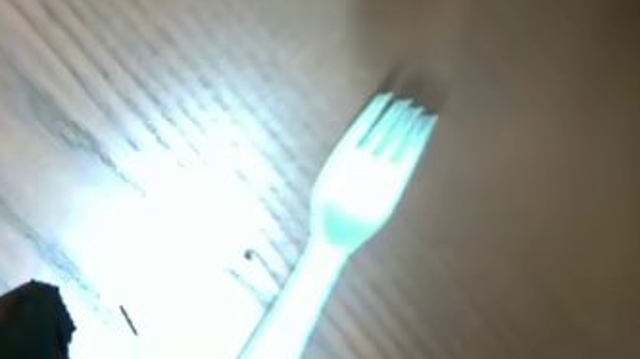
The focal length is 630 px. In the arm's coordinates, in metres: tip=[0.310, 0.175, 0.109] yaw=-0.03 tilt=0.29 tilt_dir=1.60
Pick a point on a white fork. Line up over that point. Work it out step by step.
White fork: pixel (373, 158)
Spot straight below the gripper: (354, 140)
Offset right in the image ~ 0.006 m
Offset up in the image ~ -0.005 m
Image right, in the arm's axes = (cos(yaw), sin(yaw)) = (cos(-0.03), sin(-0.03)) = (1.000, -0.030)
Image up, in the arm's axes = (-sin(yaw), cos(yaw)) = (0.030, 1.000)
Move = offset right * image right + offset up * image up = 0.006 * (1.000, -0.030) + (-0.005) * (0.030, 1.000) = (0.006, -0.005) m
New position = tip + move = (0.310, 0.175) + (0.006, -0.005) = (0.316, 0.170) m
Length of the move = sqrt(0.006**2 + (-0.005)**2) = 0.008 m
Lined up before the move (within 0.02 m)? 0.008 < 0.02, so yes
